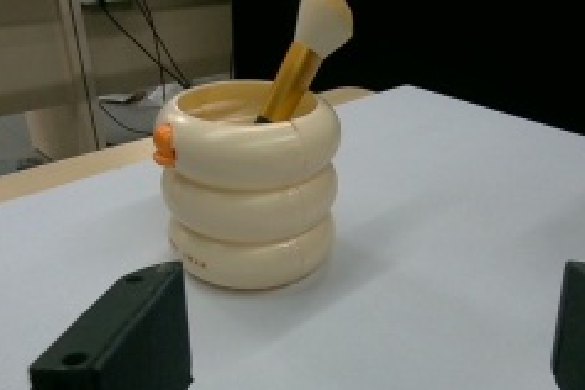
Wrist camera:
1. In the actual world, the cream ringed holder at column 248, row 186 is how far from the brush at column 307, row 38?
Approximately 9.3cm.
